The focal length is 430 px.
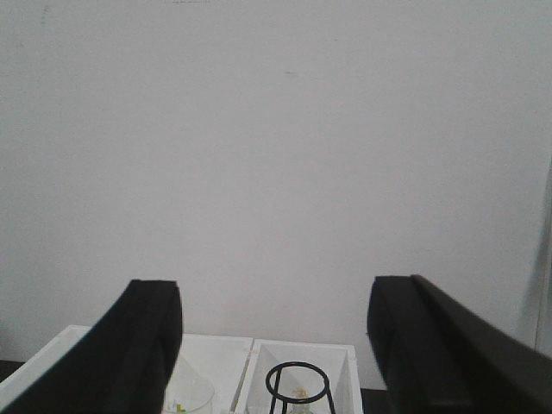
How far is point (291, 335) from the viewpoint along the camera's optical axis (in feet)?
2.383

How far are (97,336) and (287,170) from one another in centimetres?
60.0

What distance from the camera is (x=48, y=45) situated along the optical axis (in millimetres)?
688

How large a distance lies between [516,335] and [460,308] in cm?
70.8

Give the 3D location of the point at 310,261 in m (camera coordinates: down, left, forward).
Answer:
(0.108, -0.054, 0.699)

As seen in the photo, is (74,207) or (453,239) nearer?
(453,239)

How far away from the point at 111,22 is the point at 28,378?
21.22 inches

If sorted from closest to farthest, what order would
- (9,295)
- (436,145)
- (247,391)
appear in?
(247,391)
(436,145)
(9,295)

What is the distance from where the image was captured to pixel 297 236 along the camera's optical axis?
2.278ft

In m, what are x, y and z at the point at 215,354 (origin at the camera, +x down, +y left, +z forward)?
(0.251, 0.099, 0.677)

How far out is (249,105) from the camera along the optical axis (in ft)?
2.188

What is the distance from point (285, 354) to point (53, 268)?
0.435 m

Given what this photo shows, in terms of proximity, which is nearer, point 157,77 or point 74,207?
point 157,77

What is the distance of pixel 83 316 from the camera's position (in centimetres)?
77.0

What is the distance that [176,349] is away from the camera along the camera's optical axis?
11.0 cm

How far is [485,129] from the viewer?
24.88 inches

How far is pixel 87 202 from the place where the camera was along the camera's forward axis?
2.390ft

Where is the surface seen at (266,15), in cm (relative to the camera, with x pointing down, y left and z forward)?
(-26.9, 1.7, 64.0)

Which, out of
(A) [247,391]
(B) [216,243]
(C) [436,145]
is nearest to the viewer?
(A) [247,391]

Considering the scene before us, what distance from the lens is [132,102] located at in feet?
2.256

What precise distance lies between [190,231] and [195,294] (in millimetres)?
112

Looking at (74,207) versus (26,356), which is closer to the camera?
(74,207)

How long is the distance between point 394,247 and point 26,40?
679 mm
